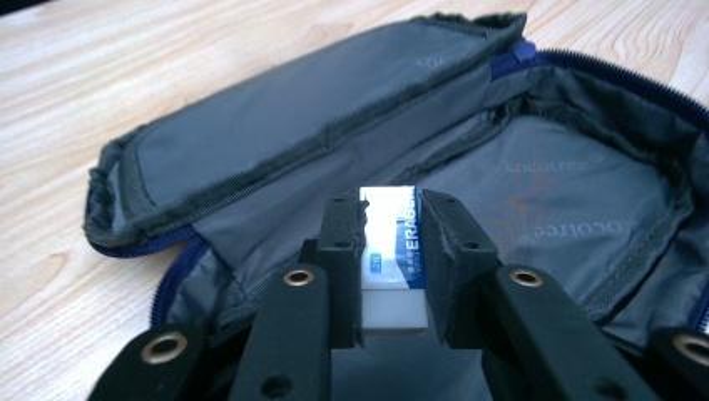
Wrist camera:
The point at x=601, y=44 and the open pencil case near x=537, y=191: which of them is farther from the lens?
The point at x=601, y=44.

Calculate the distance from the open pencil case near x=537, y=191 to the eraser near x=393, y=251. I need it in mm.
Around 101 millimeters.

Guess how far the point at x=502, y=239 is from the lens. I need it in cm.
Around 15.4 centimeters.

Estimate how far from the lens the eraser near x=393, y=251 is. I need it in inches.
Around 4.0 inches.

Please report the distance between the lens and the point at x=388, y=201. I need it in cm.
Around 11.7 centimeters.

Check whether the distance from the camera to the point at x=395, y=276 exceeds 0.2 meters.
No.

